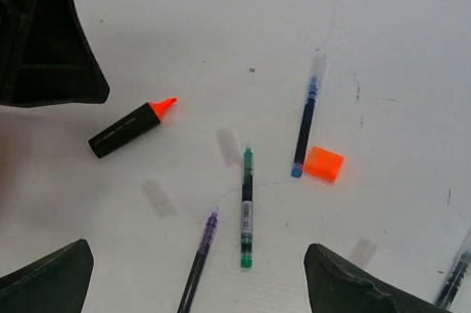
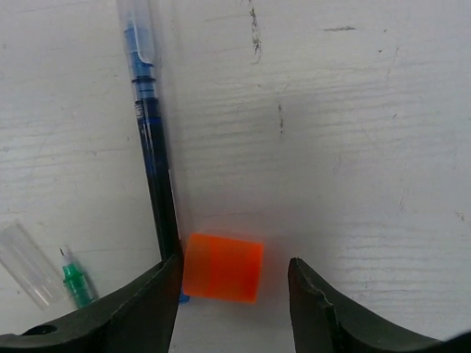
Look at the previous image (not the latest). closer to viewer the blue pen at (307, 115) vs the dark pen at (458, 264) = The dark pen.
